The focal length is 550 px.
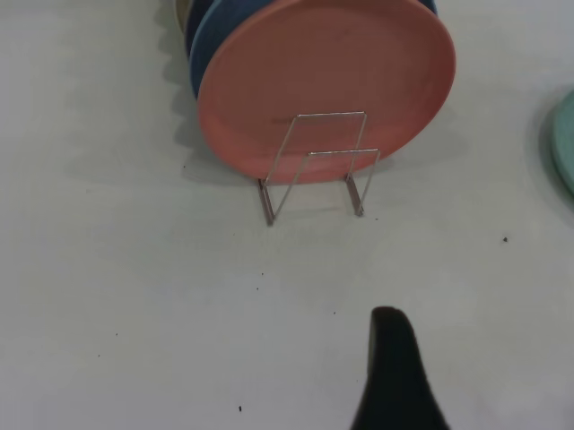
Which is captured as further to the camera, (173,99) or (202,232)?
(173,99)

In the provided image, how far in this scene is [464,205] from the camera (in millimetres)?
528

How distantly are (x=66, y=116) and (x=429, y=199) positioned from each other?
1.123ft

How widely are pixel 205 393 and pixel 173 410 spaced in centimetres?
2.6

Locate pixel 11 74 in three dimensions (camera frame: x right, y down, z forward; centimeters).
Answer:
(-25.8, -13.5, 50.9)

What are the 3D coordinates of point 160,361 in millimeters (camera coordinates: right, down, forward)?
(-101, 106, 417)

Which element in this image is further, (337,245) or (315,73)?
(337,245)

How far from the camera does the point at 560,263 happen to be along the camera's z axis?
0.516 m

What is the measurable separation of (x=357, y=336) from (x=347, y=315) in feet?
0.061

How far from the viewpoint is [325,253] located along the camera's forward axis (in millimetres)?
480

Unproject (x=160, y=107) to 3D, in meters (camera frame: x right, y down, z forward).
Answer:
(-0.126, -0.108, 0.520)

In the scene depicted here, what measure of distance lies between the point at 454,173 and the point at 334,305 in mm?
190

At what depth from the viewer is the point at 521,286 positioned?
19.61 inches

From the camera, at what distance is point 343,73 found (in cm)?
41.7

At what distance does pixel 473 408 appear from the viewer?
1.447 ft

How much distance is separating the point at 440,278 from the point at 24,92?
0.410 metres

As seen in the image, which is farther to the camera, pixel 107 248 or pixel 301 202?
pixel 301 202

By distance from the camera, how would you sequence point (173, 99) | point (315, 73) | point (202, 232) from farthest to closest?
point (173, 99) > point (202, 232) > point (315, 73)

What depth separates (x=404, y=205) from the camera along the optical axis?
1.694 feet

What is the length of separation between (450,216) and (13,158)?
39.2cm

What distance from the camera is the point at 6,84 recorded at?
50.3 cm

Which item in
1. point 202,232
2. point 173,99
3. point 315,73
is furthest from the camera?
point 173,99

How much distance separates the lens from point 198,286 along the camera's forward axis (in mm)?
449
